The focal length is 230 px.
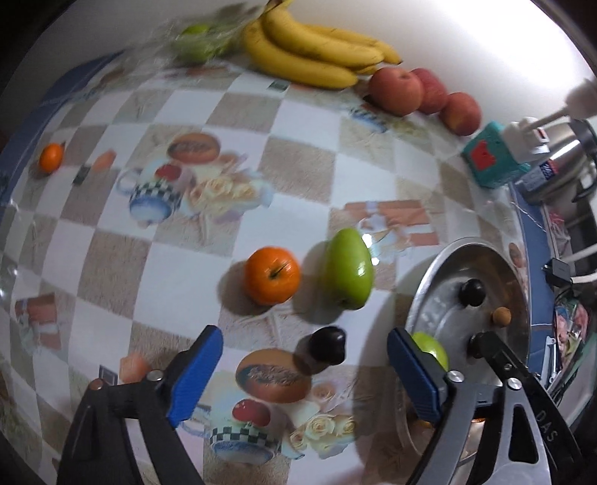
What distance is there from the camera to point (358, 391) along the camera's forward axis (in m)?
0.145

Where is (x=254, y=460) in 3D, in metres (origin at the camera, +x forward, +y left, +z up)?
(0.111, 0.034, -0.158)

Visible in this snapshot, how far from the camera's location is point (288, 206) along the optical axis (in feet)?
0.603

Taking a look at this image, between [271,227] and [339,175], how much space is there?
8.1 cm

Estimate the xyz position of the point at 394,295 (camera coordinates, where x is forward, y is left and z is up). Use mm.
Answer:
(178, -80, -43)

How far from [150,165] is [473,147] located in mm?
412

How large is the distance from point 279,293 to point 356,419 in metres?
0.119

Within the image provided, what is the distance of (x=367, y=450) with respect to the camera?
4.98 inches

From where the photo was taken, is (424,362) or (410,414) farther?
(410,414)

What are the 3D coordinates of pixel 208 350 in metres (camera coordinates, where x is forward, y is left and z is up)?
(0.083, 0.038, -0.044)

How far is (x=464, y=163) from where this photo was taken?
0.889 feet

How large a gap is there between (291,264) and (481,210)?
0.926ft

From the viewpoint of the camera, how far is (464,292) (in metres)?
0.186

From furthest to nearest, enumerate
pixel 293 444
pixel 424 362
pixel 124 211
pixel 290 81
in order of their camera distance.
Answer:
pixel 290 81, pixel 124 211, pixel 293 444, pixel 424 362

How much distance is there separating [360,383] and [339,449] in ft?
0.199

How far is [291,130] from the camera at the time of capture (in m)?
0.211

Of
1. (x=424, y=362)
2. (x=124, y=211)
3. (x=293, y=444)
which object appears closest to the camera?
(x=424, y=362)

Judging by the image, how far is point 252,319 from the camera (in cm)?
15.1

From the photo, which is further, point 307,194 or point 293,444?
point 307,194

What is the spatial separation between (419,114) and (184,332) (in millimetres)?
403

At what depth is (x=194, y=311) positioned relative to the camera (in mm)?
144

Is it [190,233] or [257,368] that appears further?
[190,233]

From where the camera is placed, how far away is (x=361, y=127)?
234mm
